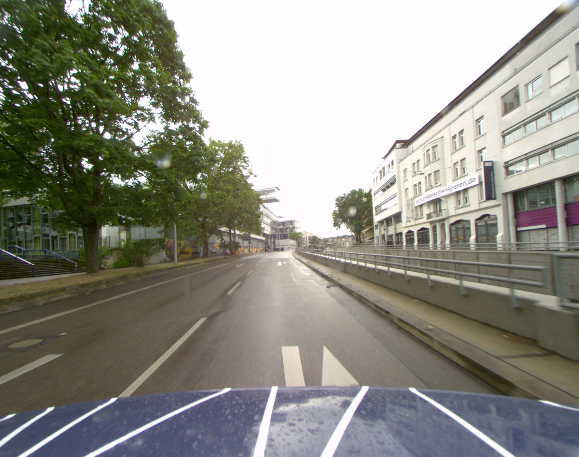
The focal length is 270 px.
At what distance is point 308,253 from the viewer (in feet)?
90.2

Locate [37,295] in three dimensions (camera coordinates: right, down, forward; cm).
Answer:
(-871, 231, 859)

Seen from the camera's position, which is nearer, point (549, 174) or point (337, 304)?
point (337, 304)

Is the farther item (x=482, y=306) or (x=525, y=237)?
(x=525, y=237)

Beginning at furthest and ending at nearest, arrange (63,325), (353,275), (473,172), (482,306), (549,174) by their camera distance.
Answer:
(473,172)
(549,174)
(353,275)
(63,325)
(482,306)

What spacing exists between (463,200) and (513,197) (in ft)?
20.7

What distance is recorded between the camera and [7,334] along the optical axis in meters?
5.29

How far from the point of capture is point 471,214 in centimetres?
3241

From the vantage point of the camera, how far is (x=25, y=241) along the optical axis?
110 feet

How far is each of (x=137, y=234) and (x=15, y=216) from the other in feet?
54.6

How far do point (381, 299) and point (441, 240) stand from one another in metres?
35.5

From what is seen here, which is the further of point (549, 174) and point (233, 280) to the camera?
point (549, 174)

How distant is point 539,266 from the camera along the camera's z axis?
1201cm

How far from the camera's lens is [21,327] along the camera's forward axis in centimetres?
581

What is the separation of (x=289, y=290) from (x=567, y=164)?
84.2ft

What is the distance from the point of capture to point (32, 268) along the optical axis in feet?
66.8

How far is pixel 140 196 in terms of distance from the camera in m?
18.8

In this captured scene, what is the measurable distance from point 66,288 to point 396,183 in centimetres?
4996

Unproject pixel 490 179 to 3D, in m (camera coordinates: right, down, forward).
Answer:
(20.07, -4.79, 28.79)

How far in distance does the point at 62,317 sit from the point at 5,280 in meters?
17.2

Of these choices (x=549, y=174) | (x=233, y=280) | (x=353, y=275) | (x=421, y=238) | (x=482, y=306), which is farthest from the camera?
(x=421, y=238)

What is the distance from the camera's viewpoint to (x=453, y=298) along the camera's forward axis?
16.2 feet

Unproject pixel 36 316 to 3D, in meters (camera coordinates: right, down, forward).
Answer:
(-7.08, 2.45, 6.90)
